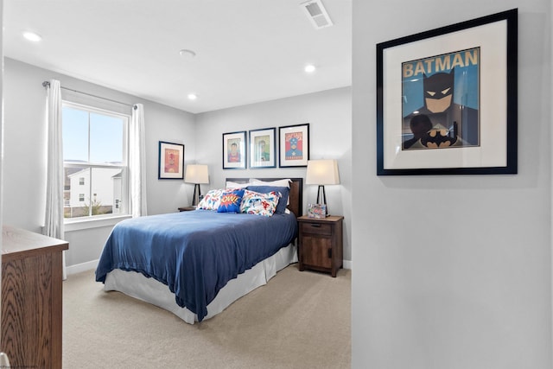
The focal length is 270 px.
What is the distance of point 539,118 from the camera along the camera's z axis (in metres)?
0.94

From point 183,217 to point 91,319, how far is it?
1.24m

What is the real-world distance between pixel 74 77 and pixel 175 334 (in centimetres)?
331

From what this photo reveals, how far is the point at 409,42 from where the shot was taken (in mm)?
1148

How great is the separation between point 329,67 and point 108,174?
336 cm

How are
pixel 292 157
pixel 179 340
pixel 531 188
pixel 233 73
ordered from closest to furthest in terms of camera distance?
pixel 531 188, pixel 179 340, pixel 233 73, pixel 292 157

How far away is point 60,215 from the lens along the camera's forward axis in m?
3.15

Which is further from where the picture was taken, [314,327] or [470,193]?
[314,327]

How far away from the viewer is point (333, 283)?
310 cm

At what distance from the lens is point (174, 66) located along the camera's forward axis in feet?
9.99

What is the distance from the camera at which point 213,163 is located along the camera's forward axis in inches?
195

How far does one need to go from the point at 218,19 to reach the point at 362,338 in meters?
2.43

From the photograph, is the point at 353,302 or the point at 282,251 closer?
the point at 353,302

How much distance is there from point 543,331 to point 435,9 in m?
1.28

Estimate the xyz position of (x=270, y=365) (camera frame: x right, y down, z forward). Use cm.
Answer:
(-4, 118, 177)

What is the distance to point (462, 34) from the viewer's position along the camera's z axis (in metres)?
1.05

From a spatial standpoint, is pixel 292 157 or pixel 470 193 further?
pixel 292 157

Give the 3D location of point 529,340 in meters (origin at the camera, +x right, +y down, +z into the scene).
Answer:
(0.90, 0.56, 0.96)

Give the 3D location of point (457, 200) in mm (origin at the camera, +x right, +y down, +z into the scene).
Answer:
(715, 65, 1063)

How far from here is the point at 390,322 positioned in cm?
118

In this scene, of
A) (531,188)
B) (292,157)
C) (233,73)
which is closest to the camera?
(531,188)

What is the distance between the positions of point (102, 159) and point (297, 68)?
2.96m

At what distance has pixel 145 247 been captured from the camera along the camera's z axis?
8.20 ft
